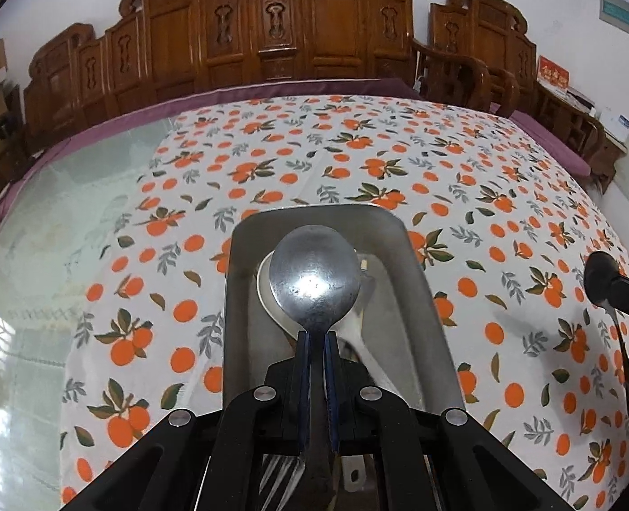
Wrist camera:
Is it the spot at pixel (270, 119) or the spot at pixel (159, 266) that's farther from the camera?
the spot at pixel (270, 119)
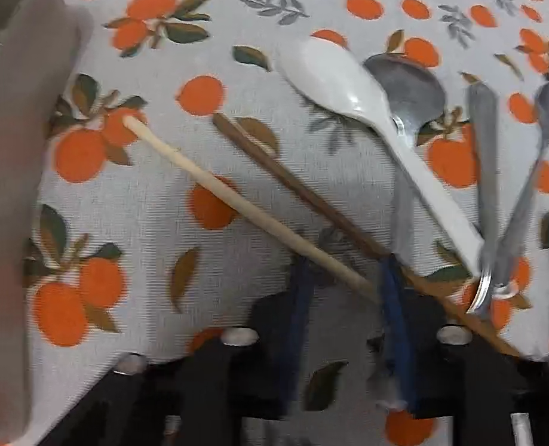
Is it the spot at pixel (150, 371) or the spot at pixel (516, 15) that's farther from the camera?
the spot at pixel (516, 15)
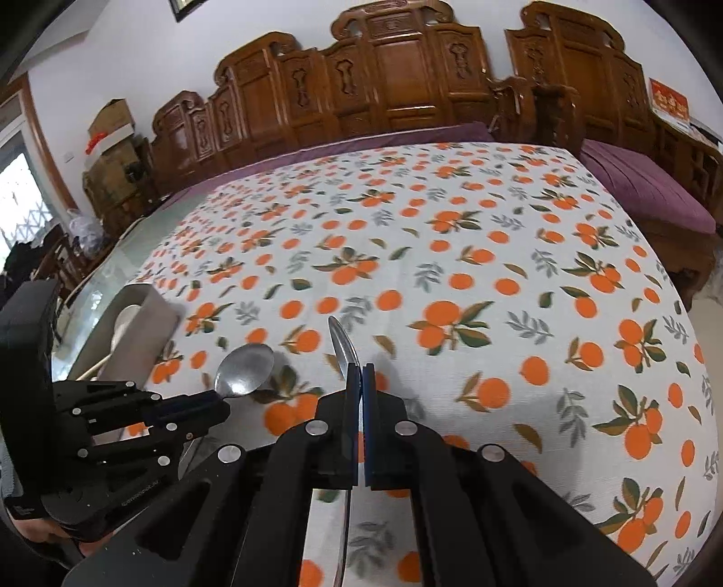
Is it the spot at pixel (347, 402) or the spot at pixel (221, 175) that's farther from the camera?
the spot at pixel (221, 175)
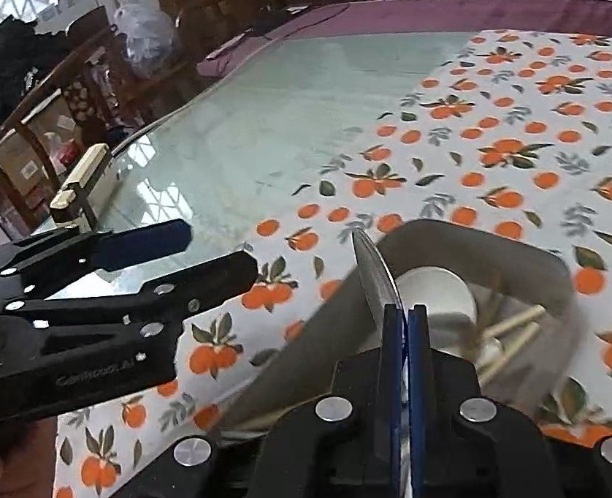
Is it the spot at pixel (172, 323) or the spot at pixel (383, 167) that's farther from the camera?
the spot at pixel (383, 167)
